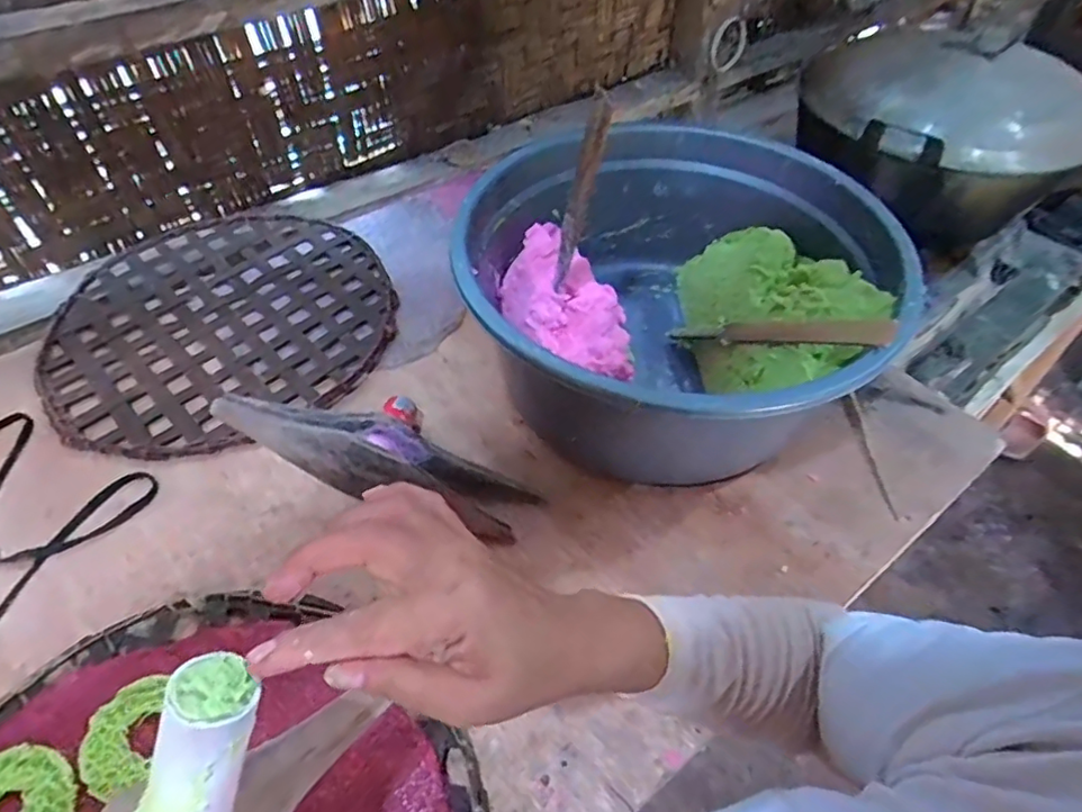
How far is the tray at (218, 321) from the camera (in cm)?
73.6
